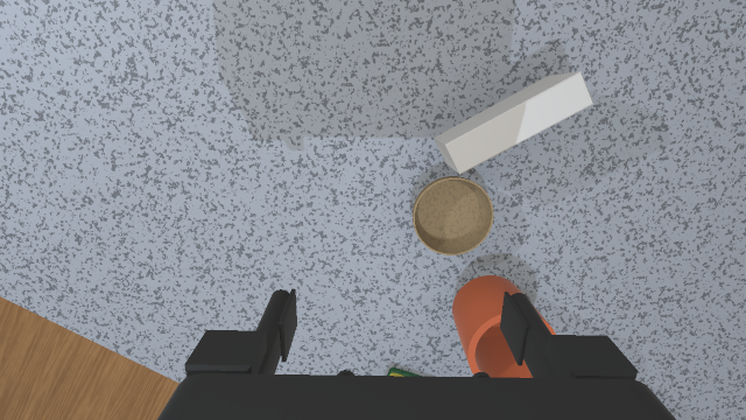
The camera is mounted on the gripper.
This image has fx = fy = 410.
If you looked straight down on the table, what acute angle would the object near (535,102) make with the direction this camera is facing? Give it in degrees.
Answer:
about 62 deg
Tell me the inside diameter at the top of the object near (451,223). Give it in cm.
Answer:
about 5 centimeters
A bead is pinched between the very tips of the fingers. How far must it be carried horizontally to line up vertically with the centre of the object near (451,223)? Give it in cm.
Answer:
about 4 centimeters
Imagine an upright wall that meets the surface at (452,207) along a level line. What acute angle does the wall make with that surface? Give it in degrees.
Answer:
about 90 deg
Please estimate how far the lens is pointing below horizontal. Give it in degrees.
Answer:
about 75 deg
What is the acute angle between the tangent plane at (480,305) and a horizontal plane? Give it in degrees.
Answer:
about 89 deg
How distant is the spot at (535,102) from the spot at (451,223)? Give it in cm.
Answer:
about 10 centimeters
